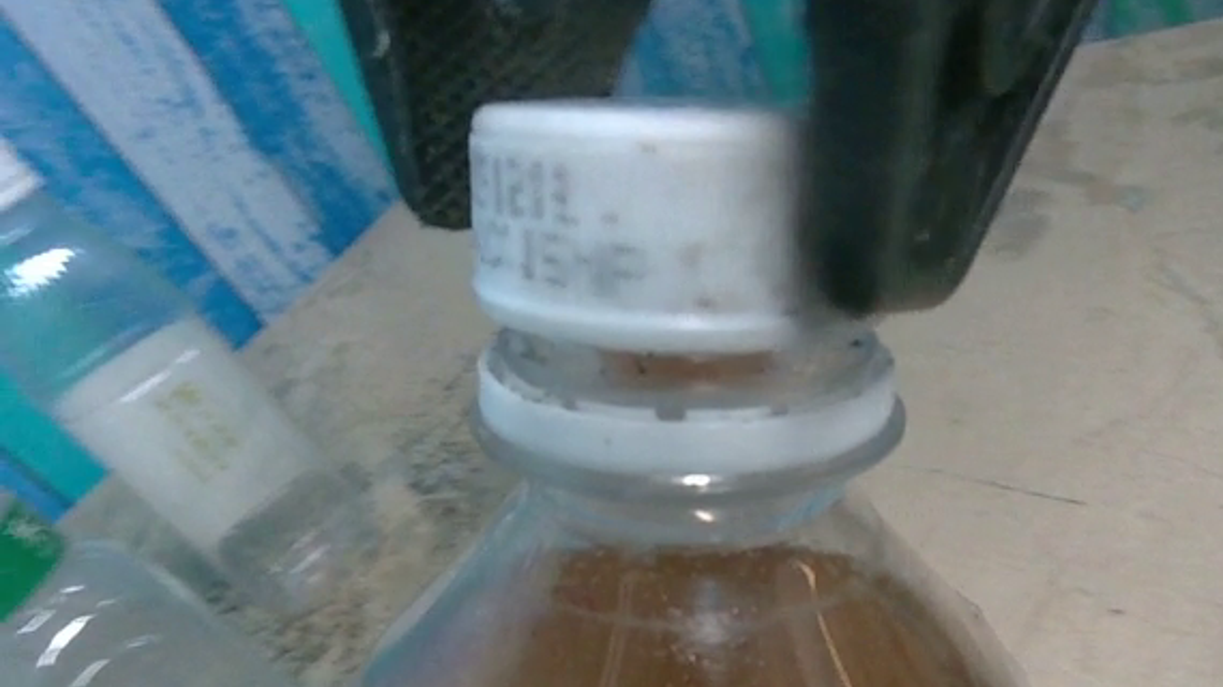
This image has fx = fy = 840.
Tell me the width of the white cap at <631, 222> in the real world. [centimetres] 1.3
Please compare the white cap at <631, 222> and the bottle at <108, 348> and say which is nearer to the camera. white cap
